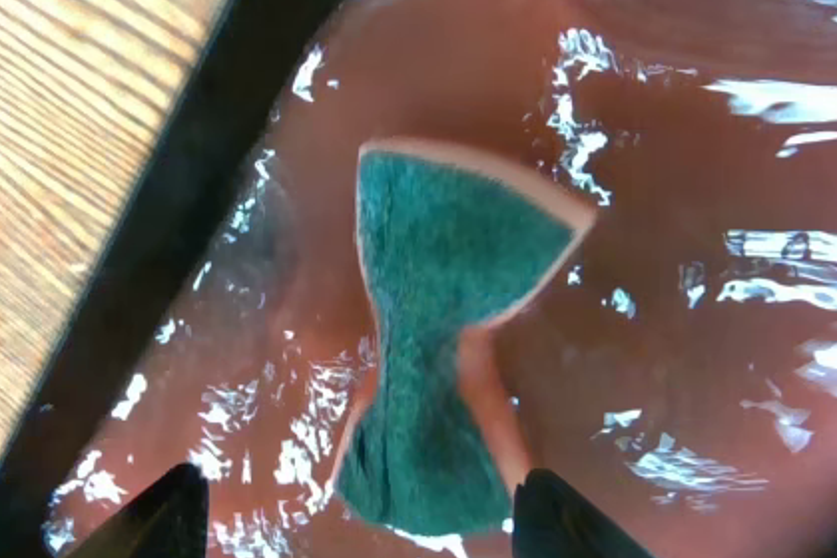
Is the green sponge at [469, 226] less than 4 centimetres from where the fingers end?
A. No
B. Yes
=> A.
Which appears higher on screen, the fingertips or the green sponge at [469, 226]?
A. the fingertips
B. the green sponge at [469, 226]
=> B.
